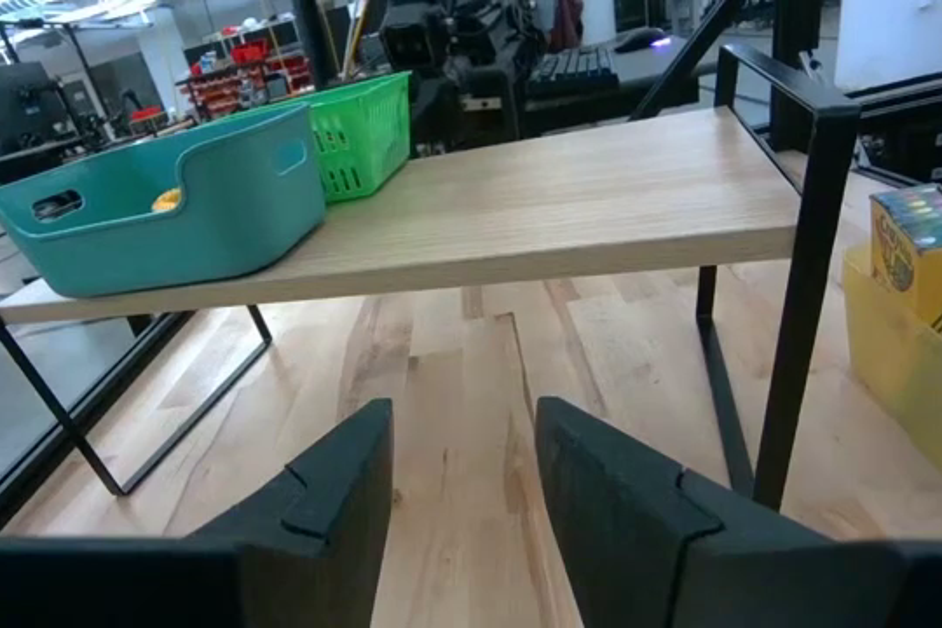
Input: Range to the teal bin at [103, 246]? Roughly is fine. Answer in a sentence.
Output: The camera sees the teal bin at [103, 246] at a depth of 0.28 meters.
Input: Tell me which way, left or right, the TCP should go for the teal bin at [103, 246]. Answer in a sentence.
Output: The teal bin at [103, 246] lies to the gripper's left.
Input: How far is the yellow bin at [909, 365] in front of your fingers, counting only the direction they point? Roughly is fine. Answer in a sentence.
Output: Only counting the approach direction, the yellow bin at [909, 365] is forward of the fingertip plane by 0.14 meters.
Input: Relative to the hand, does the yellow bin at [909, 365] fall on the left or right? Answer in a sentence.
Output: The lateral correction needed for the yellow bin at [909, 365] is to the right.
